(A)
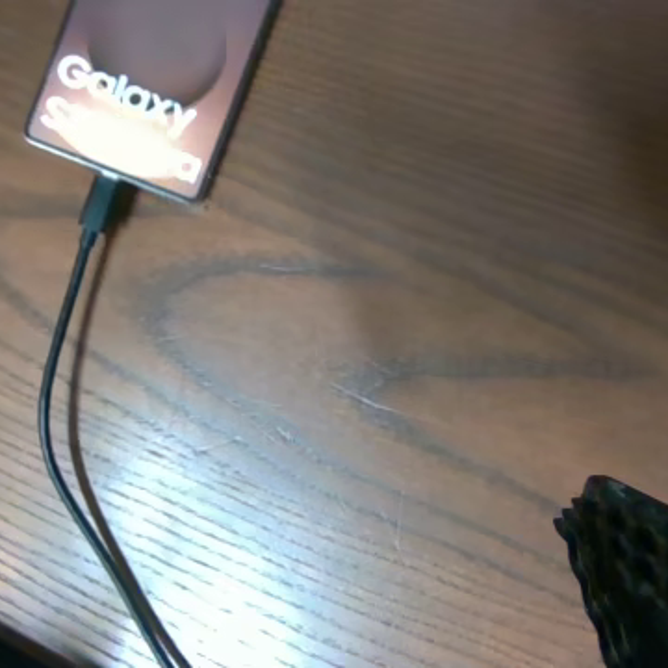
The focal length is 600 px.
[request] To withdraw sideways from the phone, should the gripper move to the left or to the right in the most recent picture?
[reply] right
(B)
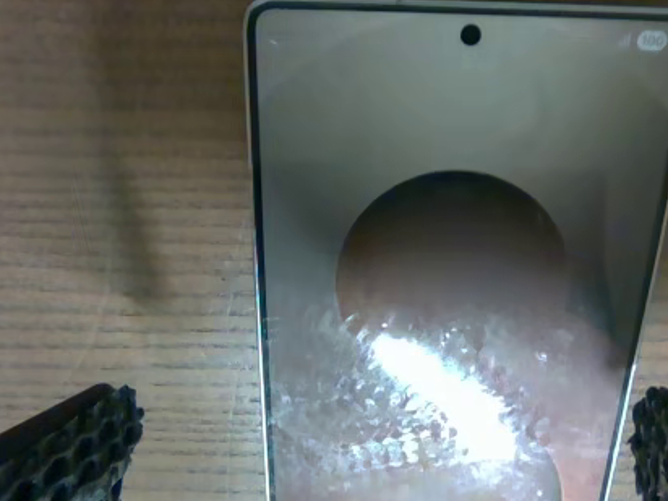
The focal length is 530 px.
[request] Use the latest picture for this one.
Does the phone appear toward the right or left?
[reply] right
